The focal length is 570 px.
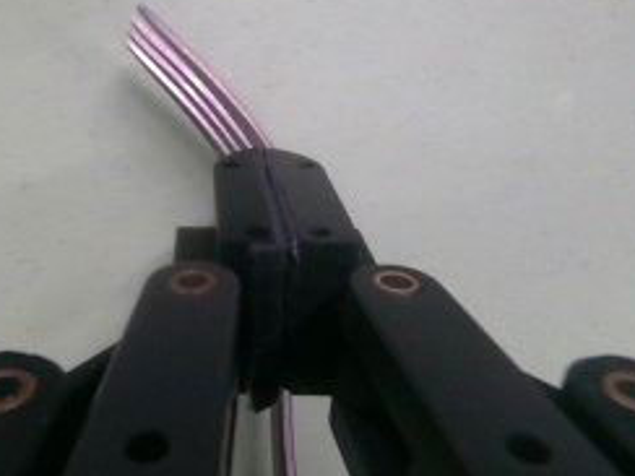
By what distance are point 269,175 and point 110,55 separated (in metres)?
0.047

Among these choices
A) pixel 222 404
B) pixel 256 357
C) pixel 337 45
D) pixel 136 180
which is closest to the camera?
pixel 222 404

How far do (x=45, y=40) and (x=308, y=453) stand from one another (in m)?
0.103

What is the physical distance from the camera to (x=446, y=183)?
5.56 inches

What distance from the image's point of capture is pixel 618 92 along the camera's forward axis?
16.3 centimetres

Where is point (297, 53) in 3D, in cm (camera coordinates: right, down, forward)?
(-0.5, -4.2, 13.1)

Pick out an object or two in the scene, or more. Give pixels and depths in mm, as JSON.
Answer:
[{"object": "green tray", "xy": [516, 97], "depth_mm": 151}, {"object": "fork", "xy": [193, 84], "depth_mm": 119}]

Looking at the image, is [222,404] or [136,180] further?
[136,180]

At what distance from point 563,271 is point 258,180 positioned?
90 millimetres

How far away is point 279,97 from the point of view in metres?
0.128

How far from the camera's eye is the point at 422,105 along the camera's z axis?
141 millimetres

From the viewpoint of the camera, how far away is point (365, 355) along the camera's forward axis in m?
0.076

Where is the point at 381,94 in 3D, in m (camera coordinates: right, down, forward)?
(0.014, -0.033, 0.137)

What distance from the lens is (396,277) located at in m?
0.085

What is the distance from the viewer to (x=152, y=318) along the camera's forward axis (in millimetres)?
68

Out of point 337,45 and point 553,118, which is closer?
point 337,45

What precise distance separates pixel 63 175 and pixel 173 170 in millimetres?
22

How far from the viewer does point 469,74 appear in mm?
147
